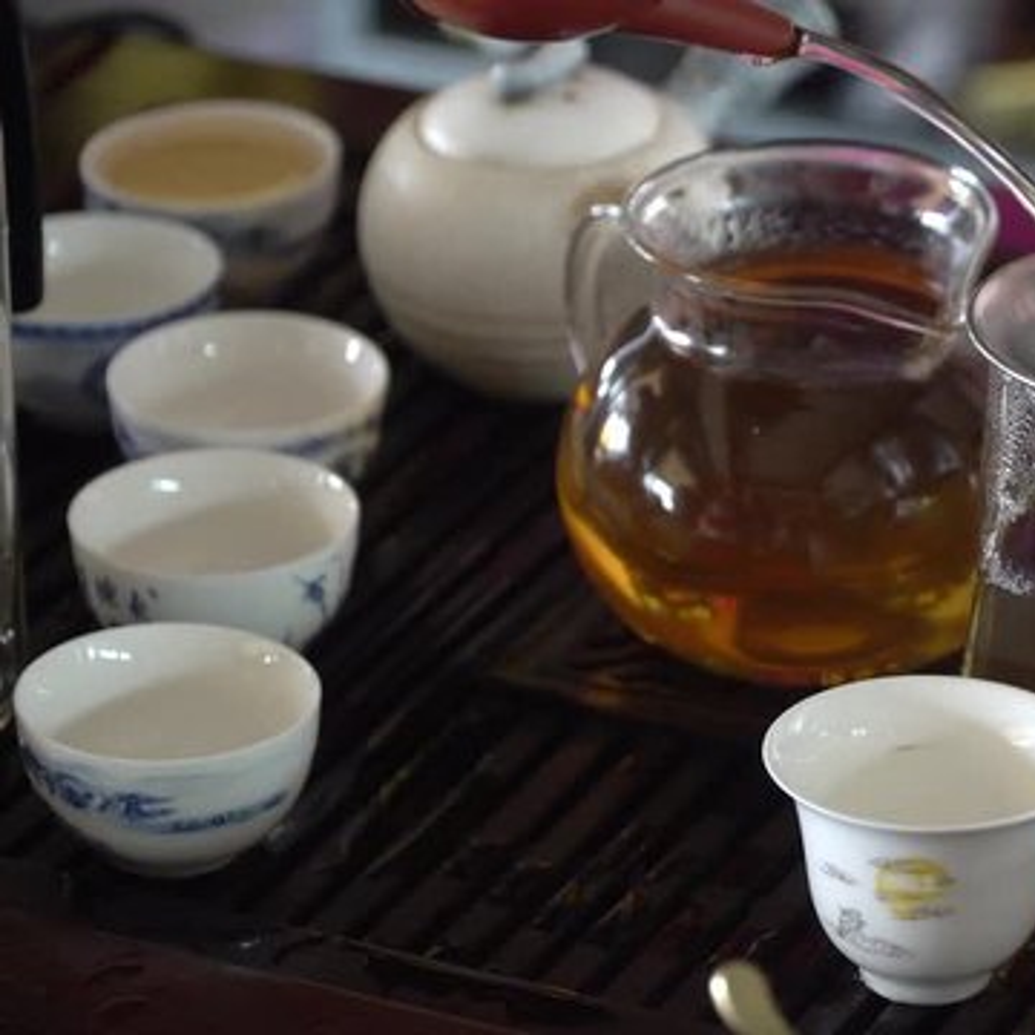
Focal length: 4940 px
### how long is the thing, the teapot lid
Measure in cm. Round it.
6 cm

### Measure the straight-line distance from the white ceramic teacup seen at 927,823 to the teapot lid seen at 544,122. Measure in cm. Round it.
29 cm

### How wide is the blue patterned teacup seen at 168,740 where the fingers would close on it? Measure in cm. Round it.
6 cm

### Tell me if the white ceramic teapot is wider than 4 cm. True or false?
True

